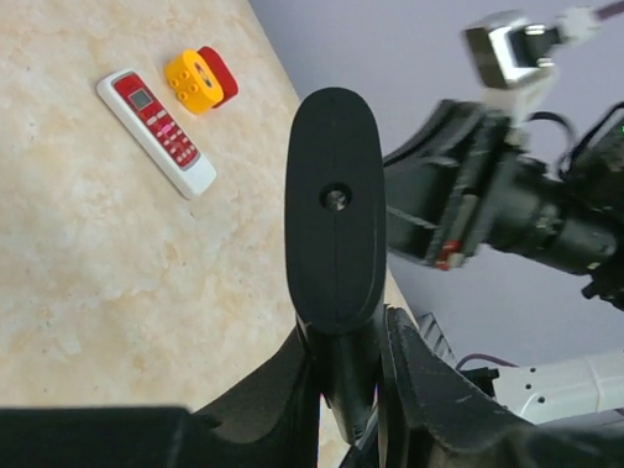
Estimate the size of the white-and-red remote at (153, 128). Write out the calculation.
Physical size: about 13.2 cm
Edge pixels: (111, 76), (204, 189)
Size in pixels = sqrt((204 - 111)^2 + (189 - 76)^2) = 146 px
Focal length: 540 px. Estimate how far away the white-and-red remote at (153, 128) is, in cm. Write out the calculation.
Depth = focal length * physical size / size in pixels = 540 * 13.2 / 146 = 48.8 cm
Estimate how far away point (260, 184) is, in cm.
65.4
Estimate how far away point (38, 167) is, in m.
0.400
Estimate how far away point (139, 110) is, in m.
0.496
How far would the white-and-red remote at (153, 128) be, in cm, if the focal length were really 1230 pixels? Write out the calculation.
Depth = focal length * physical size / size in pixels = 1230 * 13.2 / 146 = 111.2 cm
